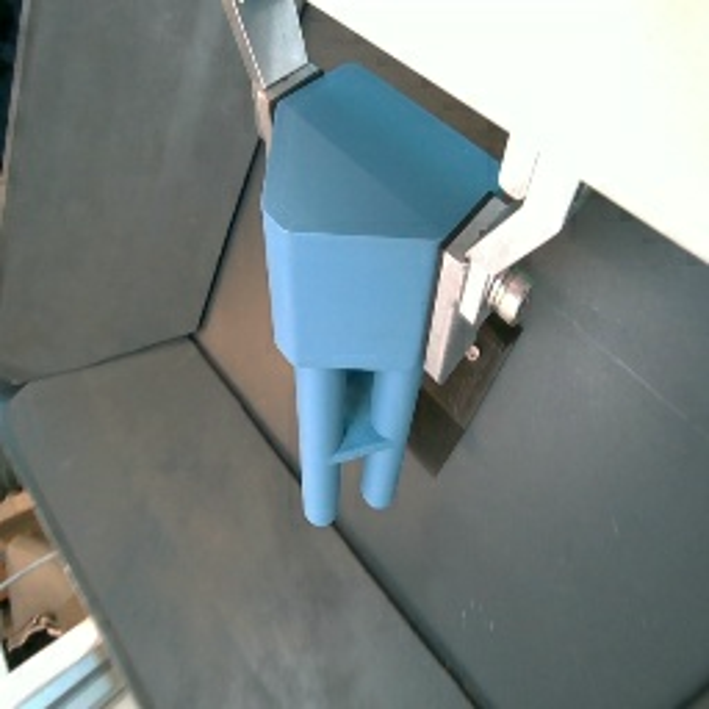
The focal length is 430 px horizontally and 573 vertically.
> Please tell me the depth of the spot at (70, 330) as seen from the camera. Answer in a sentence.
Its depth is about 487 mm.
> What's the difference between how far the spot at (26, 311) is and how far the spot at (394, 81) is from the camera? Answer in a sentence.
The gap is 108 mm.
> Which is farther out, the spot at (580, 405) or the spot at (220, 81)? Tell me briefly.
Looks like the spot at (220, 81).
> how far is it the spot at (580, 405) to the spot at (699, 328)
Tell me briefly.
About 81 mm apart.
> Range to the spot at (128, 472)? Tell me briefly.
Maybe 460 mm.
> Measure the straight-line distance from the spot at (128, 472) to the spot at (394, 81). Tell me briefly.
Looks like 395 mm.
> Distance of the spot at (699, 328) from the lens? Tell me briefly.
Estimated at 279 mm.
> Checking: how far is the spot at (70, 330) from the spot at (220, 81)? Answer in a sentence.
I'd say 273 mm.
